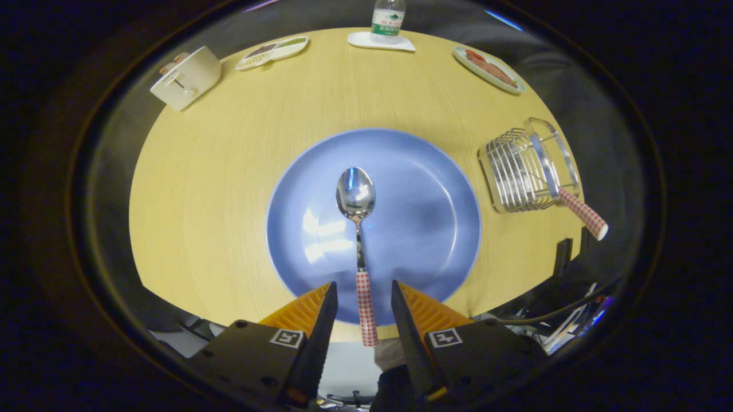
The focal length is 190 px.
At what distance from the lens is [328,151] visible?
17.1cm

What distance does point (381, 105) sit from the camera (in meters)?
0.211

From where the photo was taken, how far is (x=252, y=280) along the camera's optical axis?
181 millimetres

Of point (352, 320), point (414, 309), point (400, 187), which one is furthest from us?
point (400, 187)

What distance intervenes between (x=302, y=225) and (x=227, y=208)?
0.364 feet

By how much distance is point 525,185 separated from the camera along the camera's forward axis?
16.0cm

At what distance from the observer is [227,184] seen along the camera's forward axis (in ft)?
0.605

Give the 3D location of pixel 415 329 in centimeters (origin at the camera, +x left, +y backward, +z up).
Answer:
(-2.3, -7.9, -7.0)

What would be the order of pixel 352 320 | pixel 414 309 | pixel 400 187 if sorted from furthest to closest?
pixel 400 187
pixel 352 320
pixel 414 309

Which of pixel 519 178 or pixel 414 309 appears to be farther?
pixel 519 178

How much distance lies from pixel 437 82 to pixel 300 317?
1.280 feet

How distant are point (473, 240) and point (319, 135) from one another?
216 mm

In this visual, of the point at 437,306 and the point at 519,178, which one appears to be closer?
the point at 437,306

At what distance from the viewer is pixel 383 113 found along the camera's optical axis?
210 mm

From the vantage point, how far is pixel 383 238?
188 mm

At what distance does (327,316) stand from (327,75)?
349 millimetres

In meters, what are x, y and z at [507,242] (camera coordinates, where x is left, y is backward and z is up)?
(-0.187, -0.206, -0.046)

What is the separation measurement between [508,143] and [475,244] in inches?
5.65

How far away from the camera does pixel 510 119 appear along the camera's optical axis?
23.6 cm

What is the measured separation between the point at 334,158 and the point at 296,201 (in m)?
0.063

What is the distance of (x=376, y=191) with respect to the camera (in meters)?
0.192

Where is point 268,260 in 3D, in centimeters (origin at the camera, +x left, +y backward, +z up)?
(11.7, -18.4, -6.0)

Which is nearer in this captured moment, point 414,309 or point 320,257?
point 414,309
